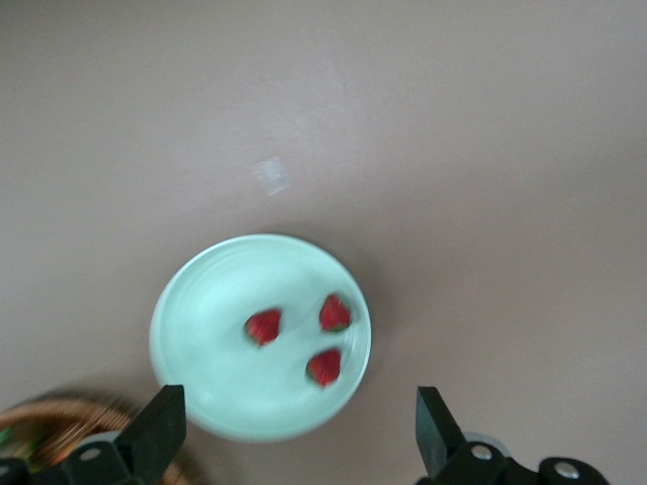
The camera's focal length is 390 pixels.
The camera sees the plate near (203,334) at a depth of 14.6in.
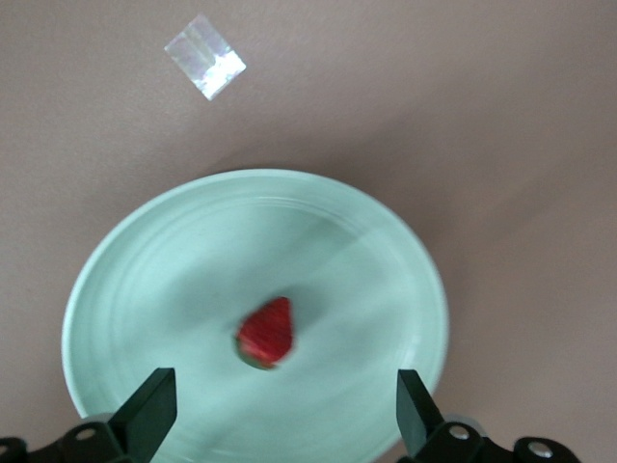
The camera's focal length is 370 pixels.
The camera sees the plate near (174,280) at a depth of 7.7in.
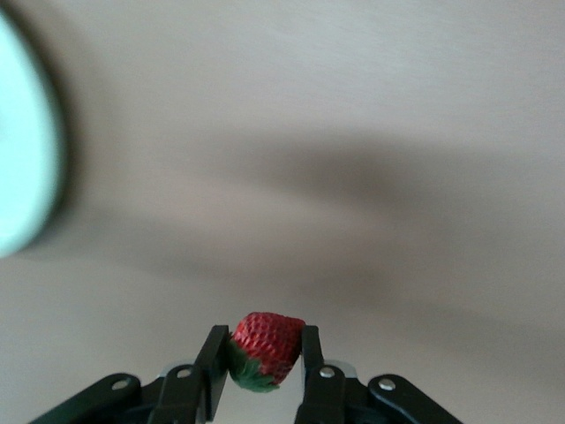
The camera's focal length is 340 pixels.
The camera sees the strawberry near (266,349) at a depth of 5.6in.
